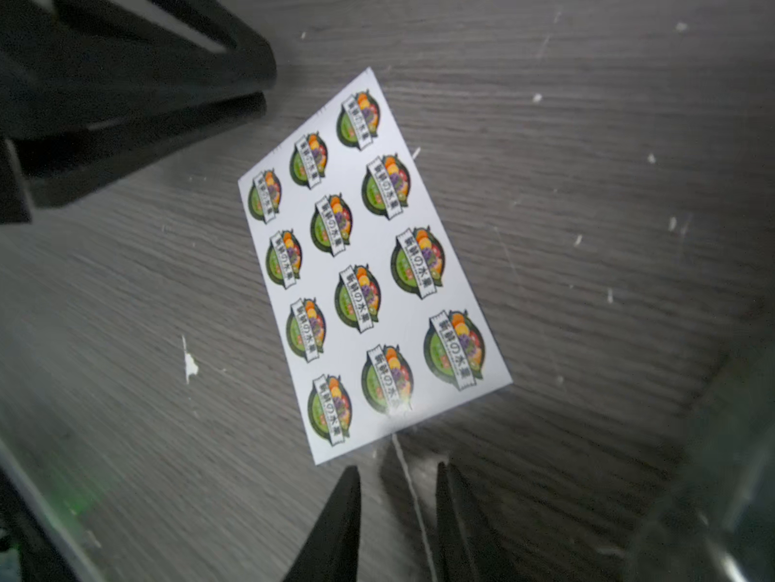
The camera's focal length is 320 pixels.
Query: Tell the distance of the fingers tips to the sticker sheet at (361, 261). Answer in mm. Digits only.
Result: 67
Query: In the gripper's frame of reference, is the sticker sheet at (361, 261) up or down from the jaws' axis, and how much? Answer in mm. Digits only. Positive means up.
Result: 46
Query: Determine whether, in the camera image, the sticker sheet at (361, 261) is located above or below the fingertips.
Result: above
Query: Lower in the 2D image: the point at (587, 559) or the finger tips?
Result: the point at (587, 559)
